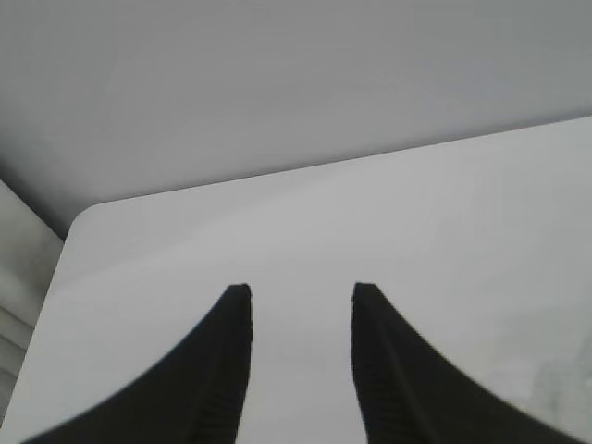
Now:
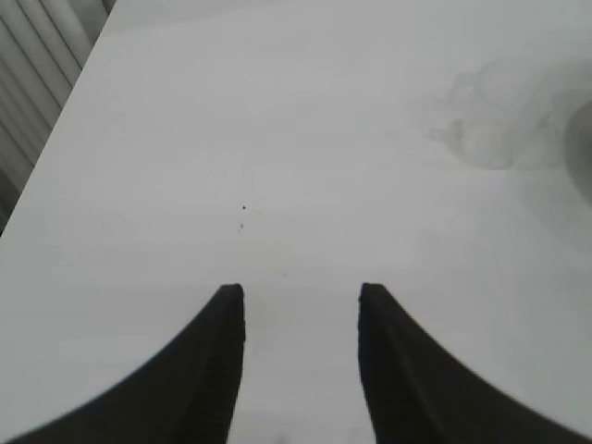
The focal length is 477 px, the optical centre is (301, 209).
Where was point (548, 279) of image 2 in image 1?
out of view
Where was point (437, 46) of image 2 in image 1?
[480, 259]
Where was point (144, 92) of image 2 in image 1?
hidden
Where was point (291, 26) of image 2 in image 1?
[290, 256]
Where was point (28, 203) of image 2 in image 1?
out of view
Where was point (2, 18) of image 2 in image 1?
out of view
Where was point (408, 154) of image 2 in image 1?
out of view
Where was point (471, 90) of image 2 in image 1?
[547, 330]
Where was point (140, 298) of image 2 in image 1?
out of view
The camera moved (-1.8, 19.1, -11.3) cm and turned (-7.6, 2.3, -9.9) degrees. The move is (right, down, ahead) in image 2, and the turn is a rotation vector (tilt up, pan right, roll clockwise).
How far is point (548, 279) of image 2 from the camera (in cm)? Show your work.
In image 1: out of view, so can't triangulate
Depth: about 35.9 cm
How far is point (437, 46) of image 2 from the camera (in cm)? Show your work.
In image 1: (480, 259)
Lens distortion: small
Corrected for the turn = (480, 259) rotated by (7.6, -2.3, 9.9) degrees = (451, 223)
Parallax in y = 223 - 46 = 177 px
Pixels from centre = 223 - 209 = 14 px
Depth = (focal length * move down - pixels from centre * move ahead) / parallax = (477 * 19.1 - 14 * (-11.3)) / 177 = (9110.7 - (-158.2)) / 177 = 9268.9 / 177 = 52.4 cm
